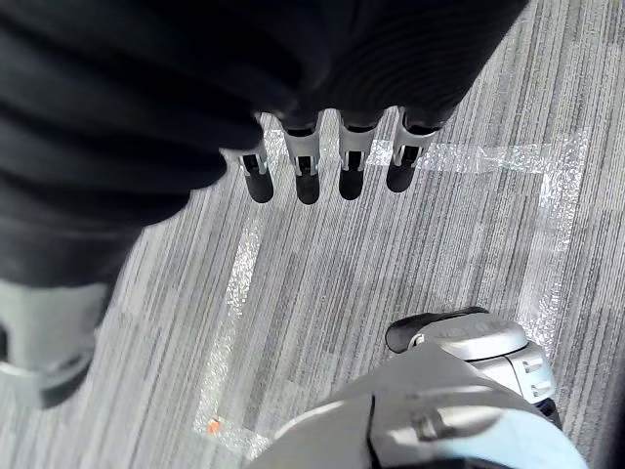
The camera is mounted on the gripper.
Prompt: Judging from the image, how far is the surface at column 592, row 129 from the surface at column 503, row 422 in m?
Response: 0.664

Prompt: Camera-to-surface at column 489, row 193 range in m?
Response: 0.561

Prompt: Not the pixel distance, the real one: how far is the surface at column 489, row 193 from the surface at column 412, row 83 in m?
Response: 0.588

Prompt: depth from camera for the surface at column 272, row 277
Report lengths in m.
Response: 0.661

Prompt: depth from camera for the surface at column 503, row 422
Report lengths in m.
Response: 0.120

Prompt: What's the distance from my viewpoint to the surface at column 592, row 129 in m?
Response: 0.526

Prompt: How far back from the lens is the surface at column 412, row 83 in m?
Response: 0.075

